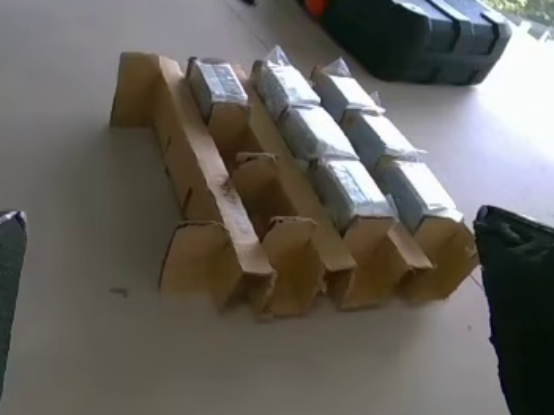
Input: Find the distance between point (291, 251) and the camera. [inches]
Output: Roughly 12.3 inches from the viewpoint.
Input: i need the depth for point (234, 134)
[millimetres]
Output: Its depth is about 363 millimetres.
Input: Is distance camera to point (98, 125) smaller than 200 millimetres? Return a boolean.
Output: false
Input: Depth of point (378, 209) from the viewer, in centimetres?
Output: It's about 32.6 centimetres away.
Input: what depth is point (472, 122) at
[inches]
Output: About 21.7 inches.
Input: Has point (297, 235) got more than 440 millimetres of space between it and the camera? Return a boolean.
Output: false
